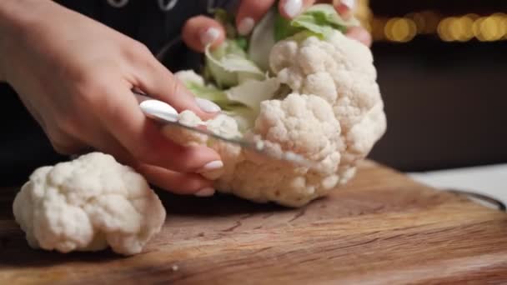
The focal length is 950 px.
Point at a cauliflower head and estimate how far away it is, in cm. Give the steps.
Location: (296, 116)
Edge pixels: (216, 184), (369, 52)
Size in pixels = √((369 - 216)² + (184 - 52)²) = 202 px
Actual size ≈ 14.6 cm
Depth = focal length · actual size / size in pixels = 950 · 14.6 / 202 = 68.7 cm
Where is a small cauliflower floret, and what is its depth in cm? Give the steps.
Location: (87, 207)
Edge pixels: (14, 204), (164, 209)
Size in pixels = √((164 - 14)² + (209 - 204)²) = 150 px
Actual size ≈ 9.3 cm
Depth = focal length · actual size / size in pixels = 950 · 9.3 / 150 = 58.9 cm
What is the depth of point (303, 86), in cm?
68.5
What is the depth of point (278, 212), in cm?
69.9
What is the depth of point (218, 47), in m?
0.743
